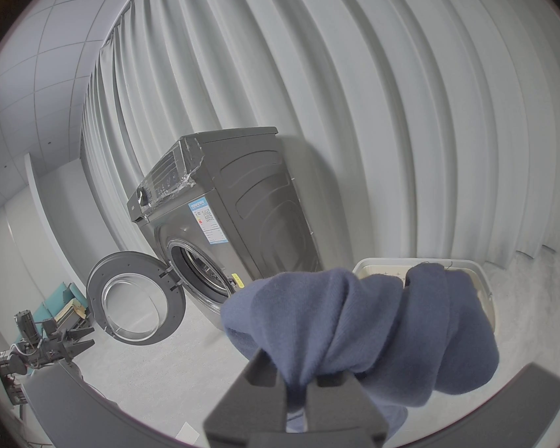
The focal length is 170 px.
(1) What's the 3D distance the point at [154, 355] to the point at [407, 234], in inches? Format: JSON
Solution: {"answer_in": 64.9}
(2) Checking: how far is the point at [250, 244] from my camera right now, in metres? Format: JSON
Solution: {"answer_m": 0.412}
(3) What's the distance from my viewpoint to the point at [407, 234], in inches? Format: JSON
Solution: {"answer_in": 24.4}
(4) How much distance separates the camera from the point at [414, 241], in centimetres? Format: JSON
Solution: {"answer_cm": 65.7}
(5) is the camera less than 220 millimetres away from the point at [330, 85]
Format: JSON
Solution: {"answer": false}
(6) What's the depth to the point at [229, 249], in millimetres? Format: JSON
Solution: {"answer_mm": 380}
